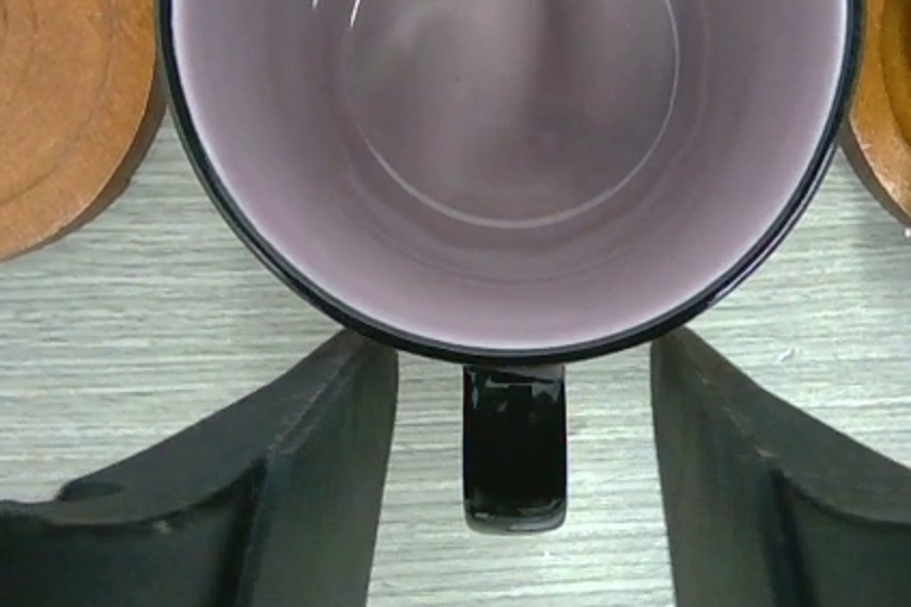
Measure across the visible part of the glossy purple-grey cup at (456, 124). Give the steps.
Real span ~ 8.2 cm
Endpoints: (179, 124), (836, 124)
Span in the image = 836 - 179 = 657 px
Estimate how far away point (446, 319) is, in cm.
11.4
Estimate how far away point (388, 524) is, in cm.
21.0
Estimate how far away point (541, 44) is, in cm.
17.7
